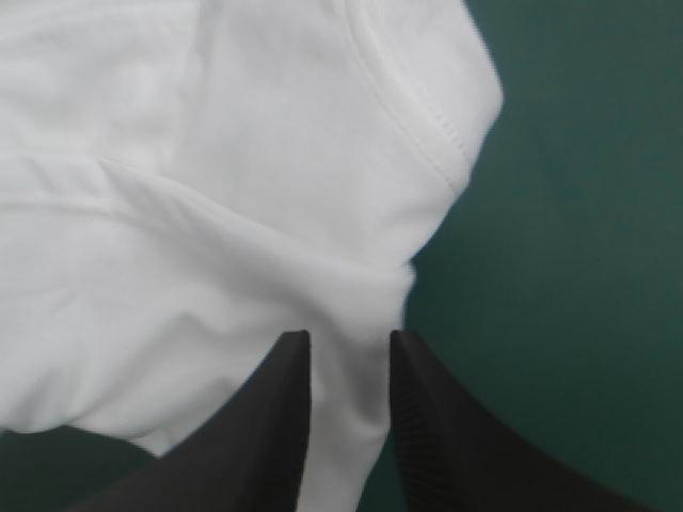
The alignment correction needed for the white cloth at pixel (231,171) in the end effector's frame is 4.0 cm to the left and 2.7 cm up.
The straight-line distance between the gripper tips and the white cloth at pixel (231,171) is 9.3 cm.
